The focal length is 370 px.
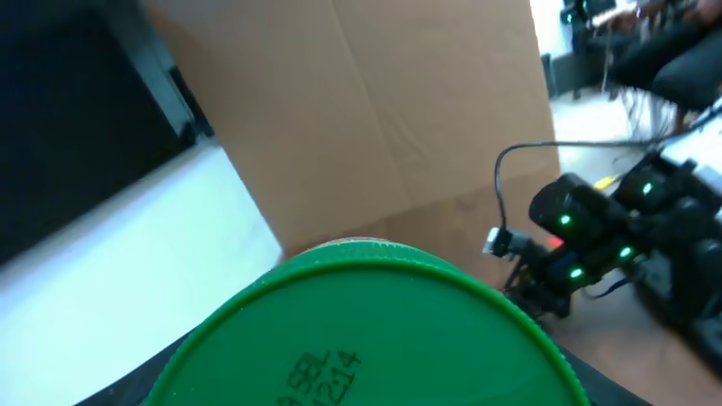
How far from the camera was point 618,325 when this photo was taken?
45.7 cm

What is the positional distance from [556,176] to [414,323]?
832 millimetres

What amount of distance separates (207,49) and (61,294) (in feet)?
1.801

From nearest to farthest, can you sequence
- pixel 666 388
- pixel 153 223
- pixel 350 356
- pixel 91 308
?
pixel 350 356 < pixel 666 388 < pixel 91 308 < pixel 153 223

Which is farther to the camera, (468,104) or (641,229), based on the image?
(468,104)

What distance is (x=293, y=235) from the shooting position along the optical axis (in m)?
0.990

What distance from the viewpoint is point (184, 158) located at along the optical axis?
80.2 cm

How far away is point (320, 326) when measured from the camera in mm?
63

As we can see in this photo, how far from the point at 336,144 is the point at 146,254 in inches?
17.80

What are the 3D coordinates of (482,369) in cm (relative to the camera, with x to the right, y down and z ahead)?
(2.1, 2.9, 6.4)

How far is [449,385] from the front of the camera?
0.208ft

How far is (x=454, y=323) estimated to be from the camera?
0.064 meters

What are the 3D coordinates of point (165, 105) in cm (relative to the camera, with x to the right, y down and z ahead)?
(-43.8, -21.5, 80.9)

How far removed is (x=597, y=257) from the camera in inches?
15.84

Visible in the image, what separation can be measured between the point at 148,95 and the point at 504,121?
2.648ft

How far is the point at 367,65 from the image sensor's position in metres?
0.777

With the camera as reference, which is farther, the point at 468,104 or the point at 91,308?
the point at 468,104
